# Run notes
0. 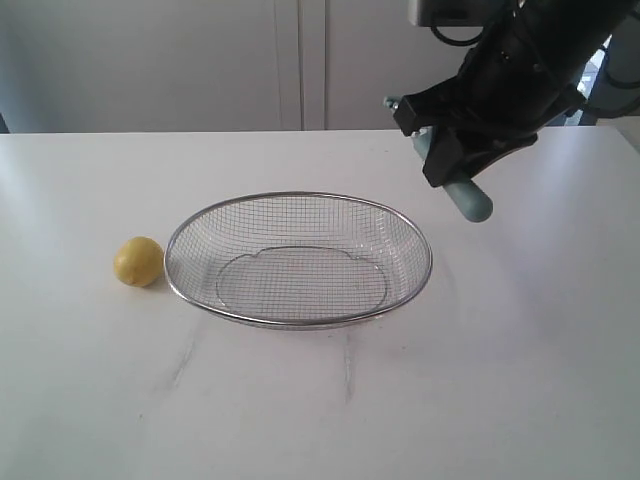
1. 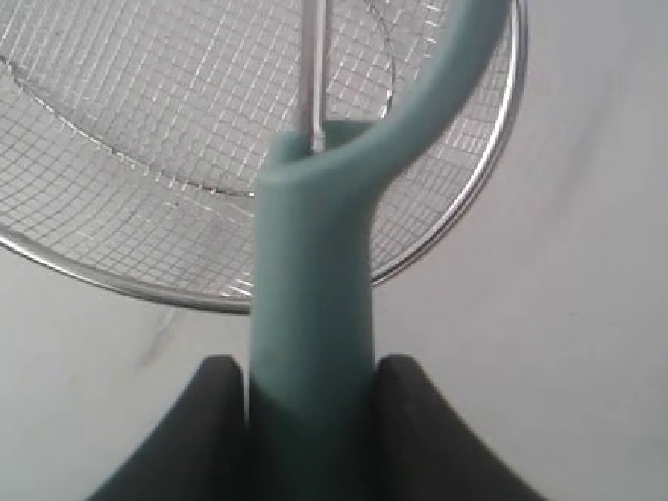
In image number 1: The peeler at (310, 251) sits 4.1 in from the camera.
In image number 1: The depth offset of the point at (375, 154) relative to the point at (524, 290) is -8.7 in.
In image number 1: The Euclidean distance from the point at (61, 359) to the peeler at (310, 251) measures 11.0 in.
